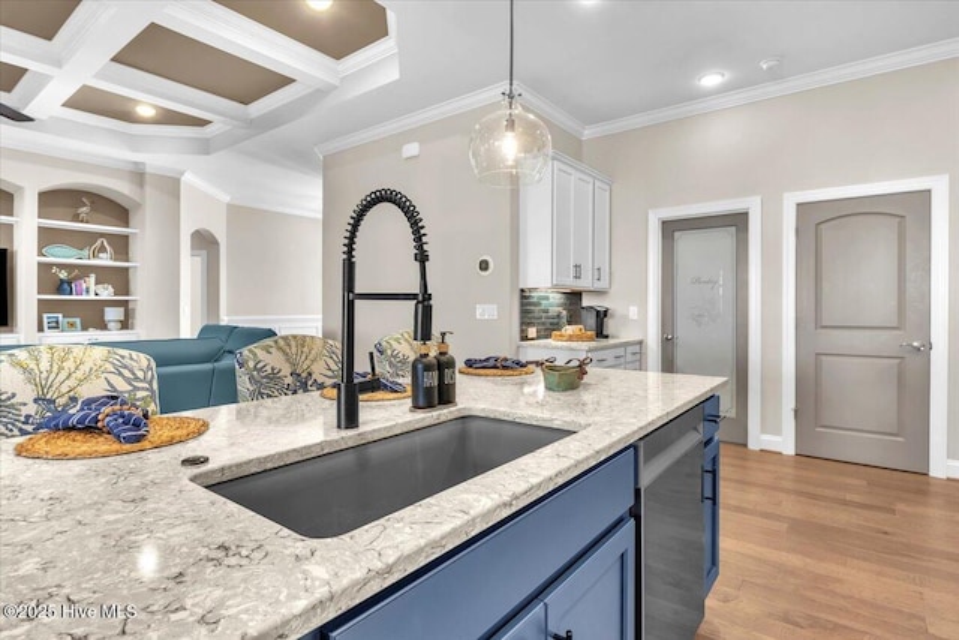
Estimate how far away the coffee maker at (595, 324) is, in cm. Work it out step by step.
Opposite edges: (597, 305), (597, 338)
Physical size: about 30.4 cm
Size in the image = 338 - 305 = 33 px
Focal length: about 510 px
Depth = focal length * physical size / size in the image = 510 * 30.4 / 33 = 469.8 cm
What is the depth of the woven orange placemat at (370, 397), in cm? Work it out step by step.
Opposite edges: (319, 394), (410, 395)
Physical size: about 27.0 cm
Size in the image = sqrt((410 - 319)^2 + (395 - 394)^2) = 91 px
Depth = focal length * physical size / size in the image = 510 * 27.0 / 91 = 151.3 cm
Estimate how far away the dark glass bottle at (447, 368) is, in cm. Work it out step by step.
Opposite edges: (443, 331), (448, 405)
Physical size: about 20.7 cm
Size in the image = sqrt((448 - 443)^2 + (405 - 331)^2) = 74 px
Depth = focal length * physical size / size in the image = 510 * 20.7 / 74 = 142.7 cm
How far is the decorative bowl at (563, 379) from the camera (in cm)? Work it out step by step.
Opposite edges: (541, 371), (586, 373)
Physical size: about 14.7 cm
Size in the image = sqrt((586 - 541)^2 + (373 - 371)^2) = 45 px
Depth = focal length * physical size / size in the image = 510 * 14.7 / 45 = 166.6 cm
